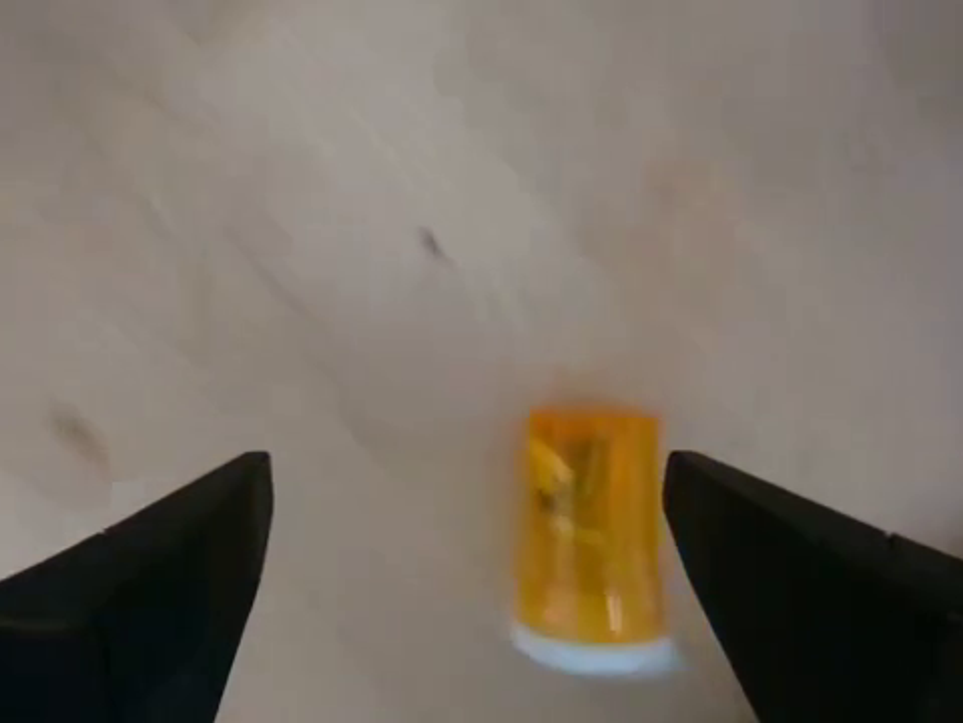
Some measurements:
Q: Aligning with the orange white-capped bottle near (590, 629). Lateral correction? Vertical correction?
A: 4.9 cm right, 9.6 cm down
Q: How far ahead, along the approach direction, is the orange white-capped bottle near (590, 629) from the gripper fingers?
A: 6.8 cm
